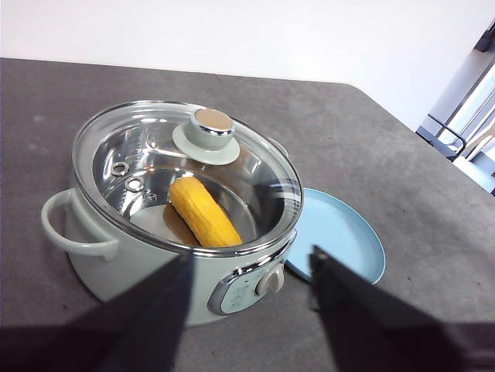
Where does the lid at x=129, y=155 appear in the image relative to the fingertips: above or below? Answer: Above.
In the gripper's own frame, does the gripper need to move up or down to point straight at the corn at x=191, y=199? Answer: Down.
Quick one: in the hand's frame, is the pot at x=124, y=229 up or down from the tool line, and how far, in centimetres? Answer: 6.0 cm down.
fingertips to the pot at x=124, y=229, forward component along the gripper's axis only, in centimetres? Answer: 13.9 cm.
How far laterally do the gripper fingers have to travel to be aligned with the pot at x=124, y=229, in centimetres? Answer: 10.3 cm to the left.
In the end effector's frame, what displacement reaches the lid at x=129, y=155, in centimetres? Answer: 14.1 cm to the left, then 3.6 cm down, then 27.4 cm forward.
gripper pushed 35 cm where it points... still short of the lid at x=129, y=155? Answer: No.
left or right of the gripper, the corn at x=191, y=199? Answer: Left.
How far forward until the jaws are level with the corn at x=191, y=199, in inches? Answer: 10.4 in.
